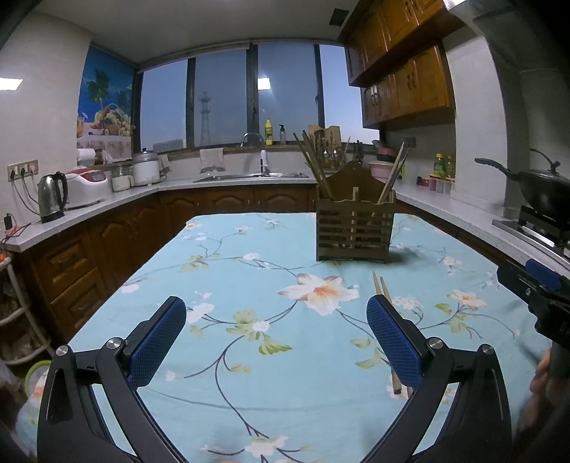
The z-distance from the camera to the blue floral cloth @ (232, 278) is 35 centimeters.
The z-distance from the camera to the rice cooker @ (89, 183) is 83 centimeters.
Along the camera's viewing axis, the spot at (305, 300) is 29 centimeters out.
The depth at the spot at (455, 211) is 56 centimeters.
The distance from the camera to the spot at (336, 58) is 166 centimeters.
The 3D distance between the blue floral cloth @ (232, 278) and the rice cooker @ (89, 183) comes to 108 centimeters.
